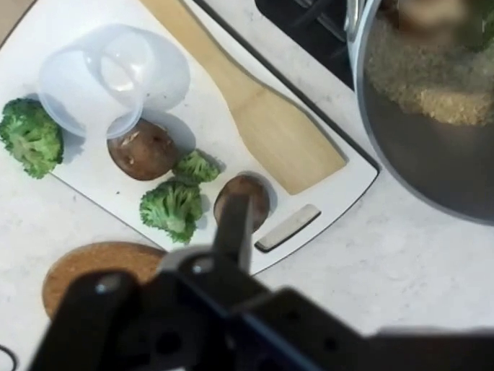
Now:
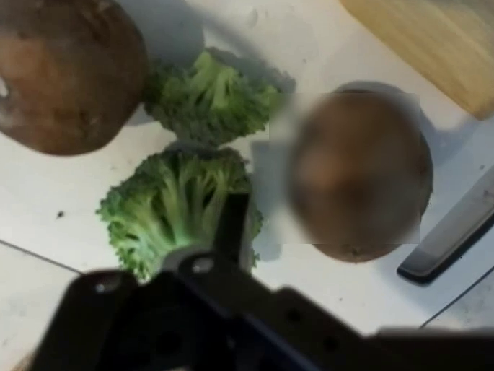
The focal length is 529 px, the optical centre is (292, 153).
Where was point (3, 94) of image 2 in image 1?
[131, 163]
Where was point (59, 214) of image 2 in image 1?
[117, 192]
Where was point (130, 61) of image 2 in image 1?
[171, 159]
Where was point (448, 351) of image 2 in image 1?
on the gripper
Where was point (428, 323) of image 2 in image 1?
[263, 273]
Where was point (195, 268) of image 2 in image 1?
on the gripper
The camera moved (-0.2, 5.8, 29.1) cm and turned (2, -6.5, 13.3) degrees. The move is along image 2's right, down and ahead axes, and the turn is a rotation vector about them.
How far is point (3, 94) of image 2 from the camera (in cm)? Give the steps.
In image 1: (131, 163)
Lens distortion: small
Corrected for the turn = (131, 163) rotated by (-2, 6.5, -13.3) degrees = (202, 210)
Disparity in x = 202 - 3 = 199 px
Pixels from centre = 202 - 292 = -90 px
Depth = (focal length · move right - pixels from centre · move ahead) / disparity = (529 · (-0.2) - (-90) · 29.1) / 199 = (-105.8 - (-2619)) / 199 = 2513.2 / 199 = 12.6 cm
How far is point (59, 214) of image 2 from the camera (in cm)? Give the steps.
In image 1: (117, 192)
Lens distortion: small
Corrected for the turn = (117, 192) rotated by (-2, 6.5, -13.3) degrees = (196, 241)
Disparity in x = 196 - 59 = 137 px
Pixels from centre = 196 - 292 = -96 px
Depth = (focal length · move right - pixels from centre · move ahead) / disparity = (529 · (-0.2) - (-96) · 29.1) / 137 = (-105.8 - (-2793.6)) / 137 = 2687.8 / 137 = 19.6 cm
